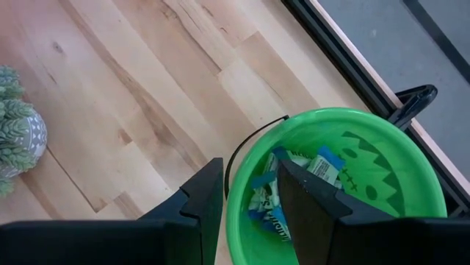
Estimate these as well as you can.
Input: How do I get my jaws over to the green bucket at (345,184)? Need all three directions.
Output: Right: 117mm; down: 97mm; forward: 138mm
